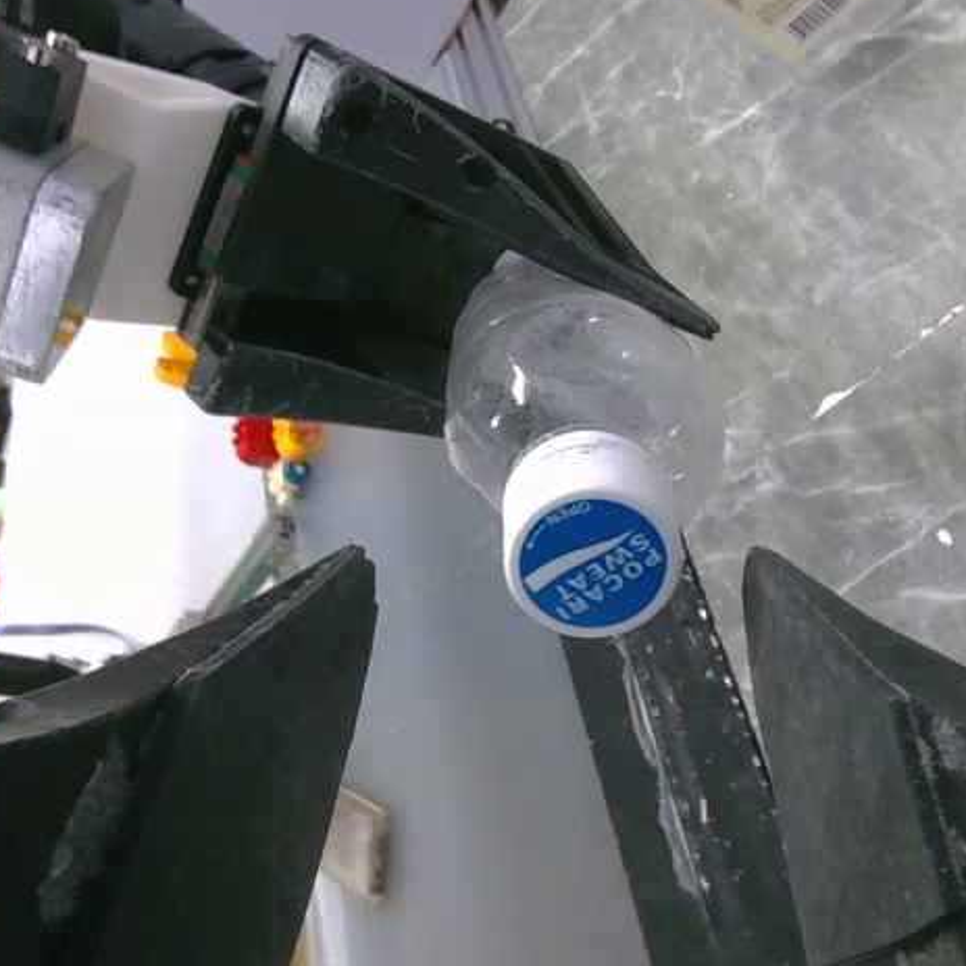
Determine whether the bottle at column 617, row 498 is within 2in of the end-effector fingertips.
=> Yes.
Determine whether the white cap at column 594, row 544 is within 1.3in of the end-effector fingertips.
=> Yes.
